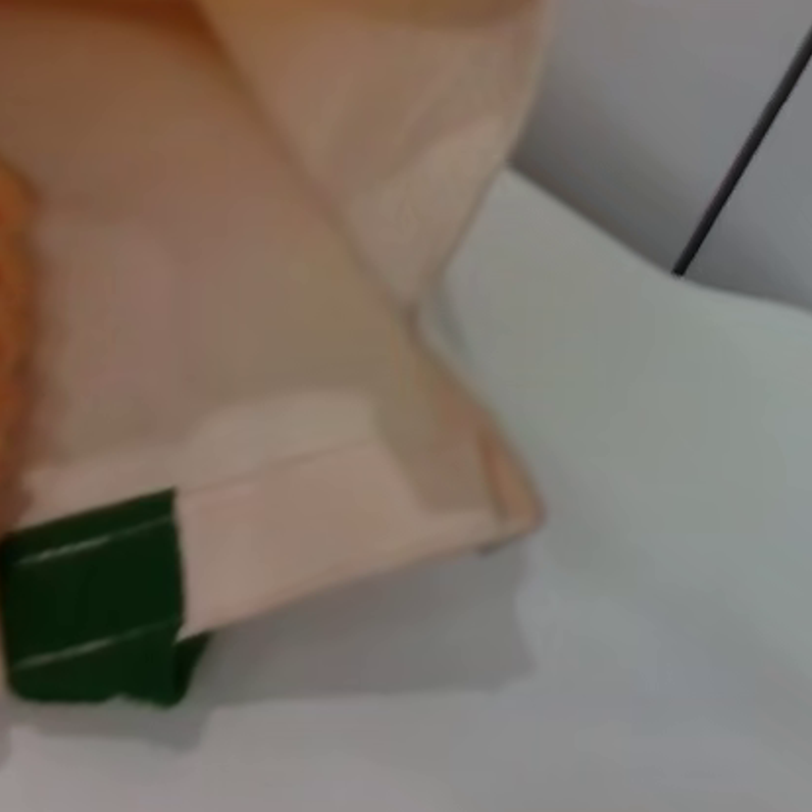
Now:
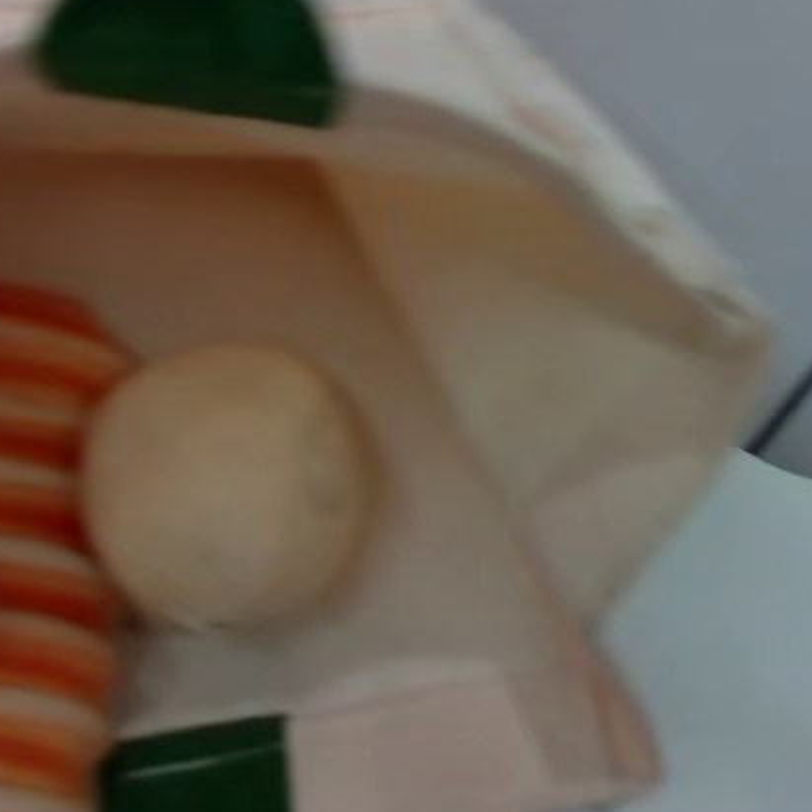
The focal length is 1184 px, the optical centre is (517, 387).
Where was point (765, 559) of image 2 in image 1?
[669, 364]
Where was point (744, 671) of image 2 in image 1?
[649, 466]
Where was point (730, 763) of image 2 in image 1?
[636, 547]
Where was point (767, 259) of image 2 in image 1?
[661, 77]
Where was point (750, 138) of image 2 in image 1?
out of view
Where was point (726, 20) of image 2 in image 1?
out of view
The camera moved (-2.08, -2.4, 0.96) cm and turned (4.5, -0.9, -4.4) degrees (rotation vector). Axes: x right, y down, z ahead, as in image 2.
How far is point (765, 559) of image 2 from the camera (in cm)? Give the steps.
Match in image 1: (669, 364)
Lens distortion: small
Corrected for the turn = (669, 364) rotated by (-4.5, 0.9, 4.4) degrees = (686, 470)
Parallax in y = 470 − 559 = -89 px
Pixels from centre = 470 − 387 = 83 px
Depth = (focal length × move down − pixels from centre × move ahead) / parallax = (1184 × (-2.4) − 83 × 0.96) / (-89) = (-2841.6 − 79.68) / (-89) = -2921.28 / (-89) = 32.8 cm
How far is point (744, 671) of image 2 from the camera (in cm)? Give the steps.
Match in image 1: (649, 466)
Lens distortion: small
Corrected for the turn = (649, 466) rotated by (-4.5, 0.9, 4.4) degrees = (659, 571)
Parallax in y = 571 − 671 = -100 px
Pixels from centre = 571 − 387 = 184 px
Depth = (focal length × move down − pixels from centre × move ahead) / parallax = (1184 × (-2.4) − 184 × 0.96) / (-100) = (-2841.6 − 176.64) / (-100) = -3018.24 / (-100) = 30.2 cm
